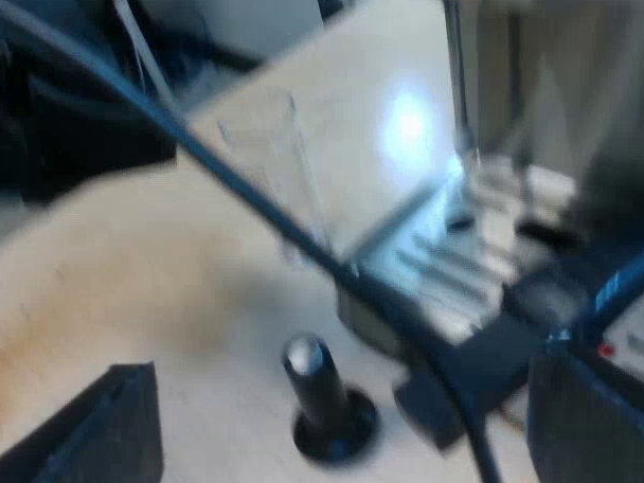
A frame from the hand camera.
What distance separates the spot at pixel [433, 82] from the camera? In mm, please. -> I'd say 623 millimetres.
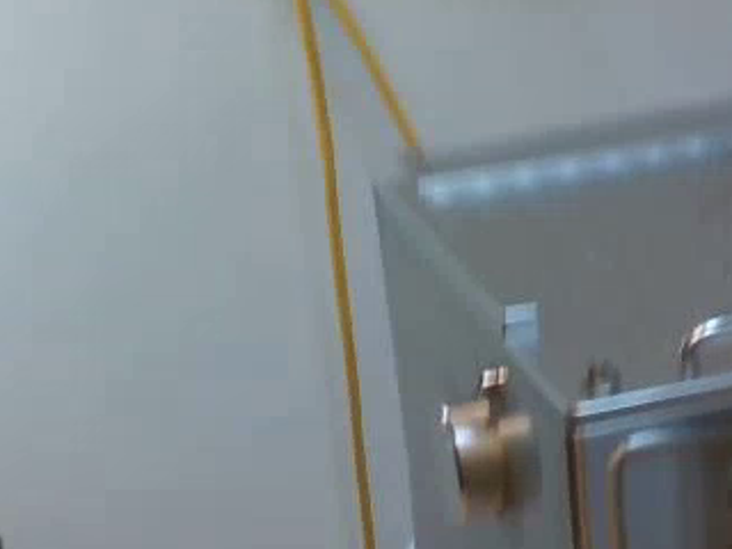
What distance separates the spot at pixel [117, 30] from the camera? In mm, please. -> I'd say 1161 millimetres.
